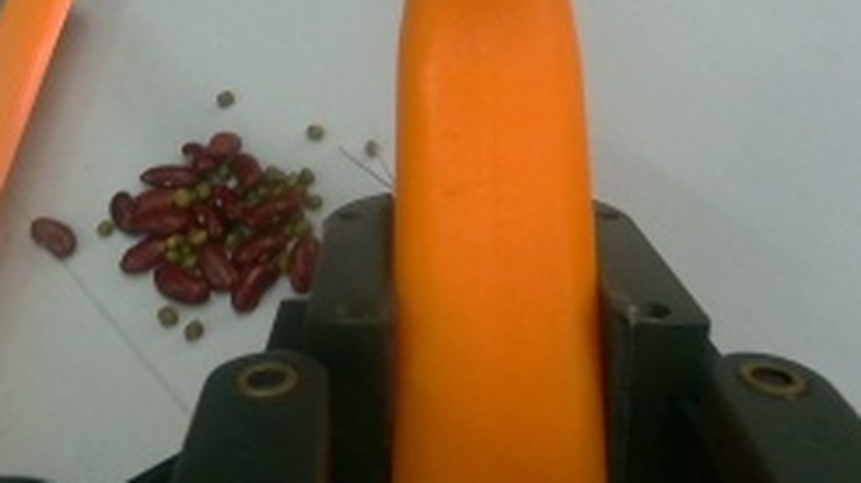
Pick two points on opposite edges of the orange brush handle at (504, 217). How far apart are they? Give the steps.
Real span ≈ 2.2 cm
Endpoints: (397, 217), (589, 217)
Span in the image = 589 - 397 = 192 px
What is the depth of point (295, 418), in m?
0.066
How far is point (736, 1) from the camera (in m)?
0.234
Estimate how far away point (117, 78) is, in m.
0.235
